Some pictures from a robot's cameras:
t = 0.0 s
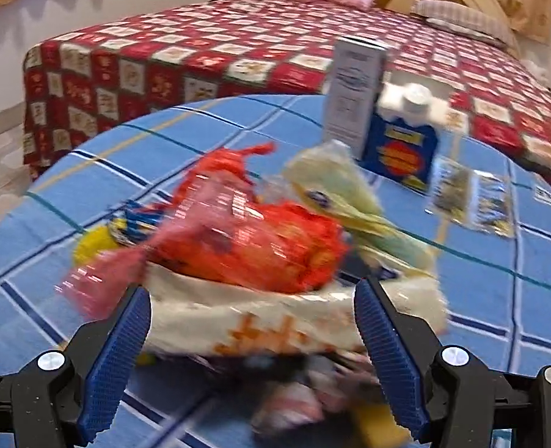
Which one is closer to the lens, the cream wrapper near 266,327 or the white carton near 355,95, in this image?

the cream wrapper

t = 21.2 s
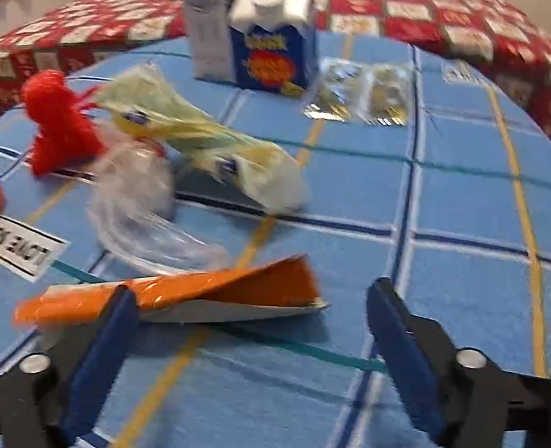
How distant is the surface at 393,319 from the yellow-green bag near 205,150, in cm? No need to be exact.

16 cm

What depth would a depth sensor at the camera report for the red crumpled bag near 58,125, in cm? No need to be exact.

25 cm

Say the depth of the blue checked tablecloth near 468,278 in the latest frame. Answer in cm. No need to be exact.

18 cm

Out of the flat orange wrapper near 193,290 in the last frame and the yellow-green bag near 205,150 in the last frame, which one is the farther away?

the yellow-green bag

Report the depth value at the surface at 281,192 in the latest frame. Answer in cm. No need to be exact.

21 cm

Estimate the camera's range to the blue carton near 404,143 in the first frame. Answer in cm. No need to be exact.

37 cm

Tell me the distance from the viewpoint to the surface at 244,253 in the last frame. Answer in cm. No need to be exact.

20 cm

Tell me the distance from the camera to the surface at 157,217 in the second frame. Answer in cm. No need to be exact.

20 cm

